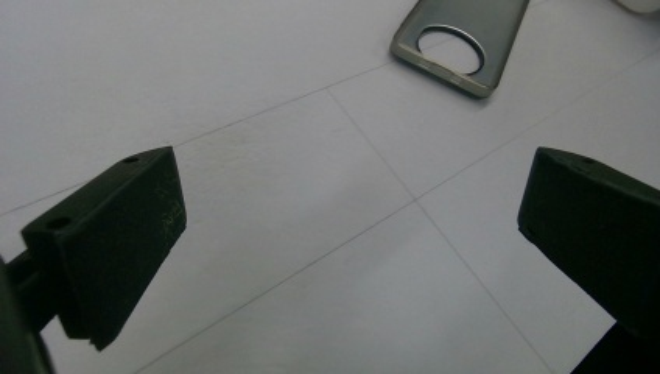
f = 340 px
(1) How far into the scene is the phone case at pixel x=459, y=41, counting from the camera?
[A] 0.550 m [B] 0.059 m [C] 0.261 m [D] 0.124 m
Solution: C
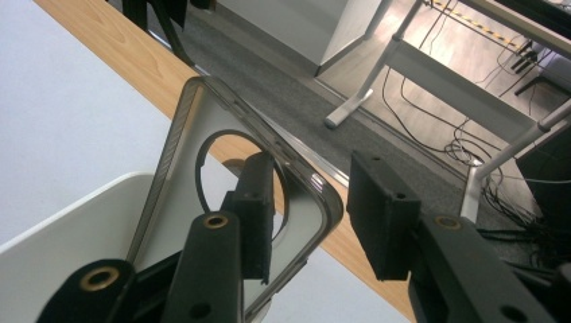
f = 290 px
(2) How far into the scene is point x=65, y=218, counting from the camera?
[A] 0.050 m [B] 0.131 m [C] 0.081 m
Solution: B
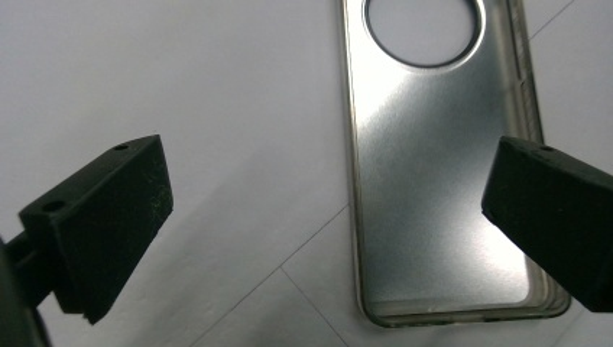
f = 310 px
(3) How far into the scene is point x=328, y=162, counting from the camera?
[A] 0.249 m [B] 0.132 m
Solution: B
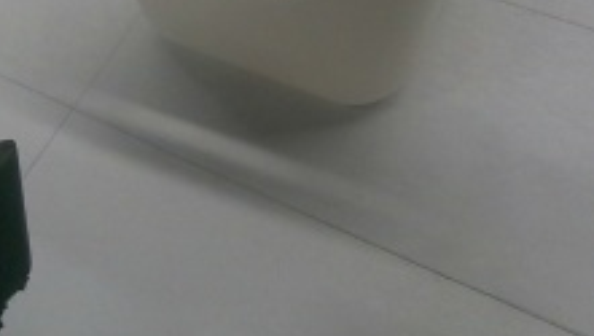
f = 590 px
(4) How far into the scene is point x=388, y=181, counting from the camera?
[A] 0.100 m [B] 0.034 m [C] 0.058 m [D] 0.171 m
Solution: D
